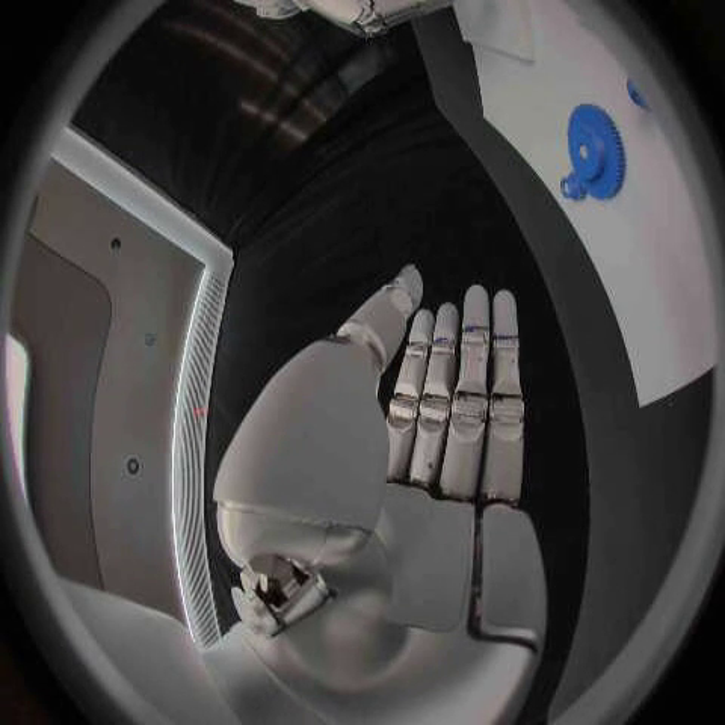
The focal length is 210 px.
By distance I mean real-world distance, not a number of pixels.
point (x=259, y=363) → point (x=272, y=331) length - 6 inches
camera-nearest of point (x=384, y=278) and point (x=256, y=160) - Point (x=384, y=278)
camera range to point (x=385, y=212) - 26 inches
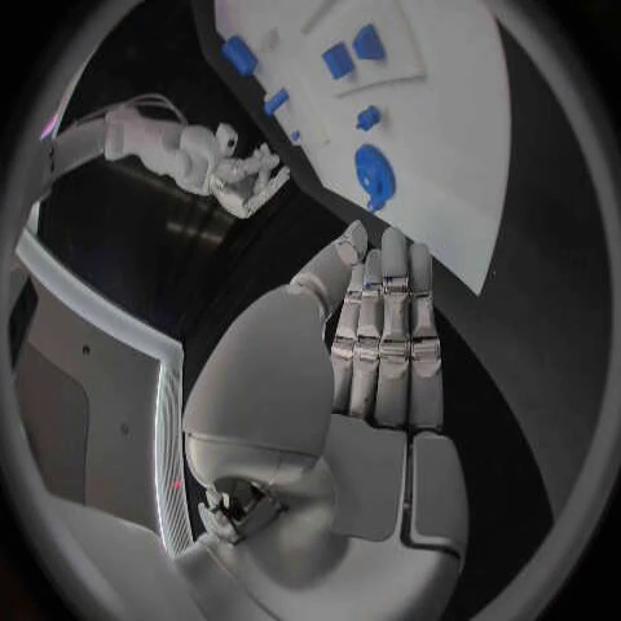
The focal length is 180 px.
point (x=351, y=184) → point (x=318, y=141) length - 3 inches
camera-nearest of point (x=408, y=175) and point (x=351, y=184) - Point (x=408, y=175)
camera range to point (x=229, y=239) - 42 inches
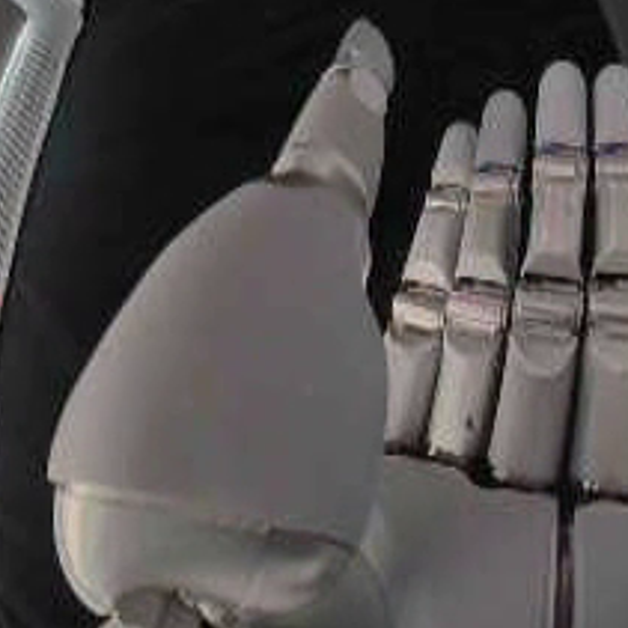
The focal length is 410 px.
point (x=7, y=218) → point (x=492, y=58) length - 67 inches
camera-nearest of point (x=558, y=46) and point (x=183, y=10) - Point (x=558, y=46)
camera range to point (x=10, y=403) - 50 inches
